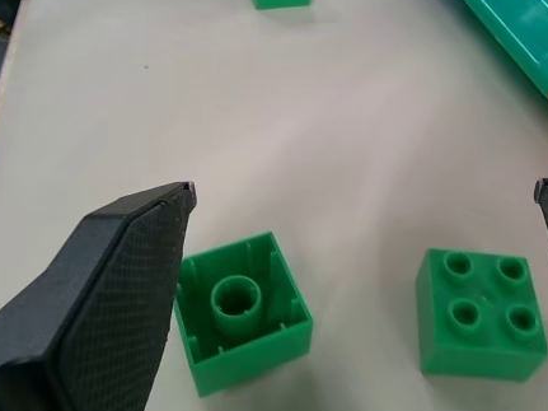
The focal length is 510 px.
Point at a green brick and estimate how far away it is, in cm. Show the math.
Position in the image: (248, 286)
Edge pixels: (219, 248), (261, 375)
Apparent size = √((261 − 219)² + (375 − 248)²) = 134 px
Real size ≈ 3.6 cm
Distance = focal length × real size ÷ apparent size = 510 × 3.6 ÷ 134 = 13.7 cm
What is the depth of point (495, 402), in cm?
13.8
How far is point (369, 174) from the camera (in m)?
0.195
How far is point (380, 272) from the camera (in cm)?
16.3
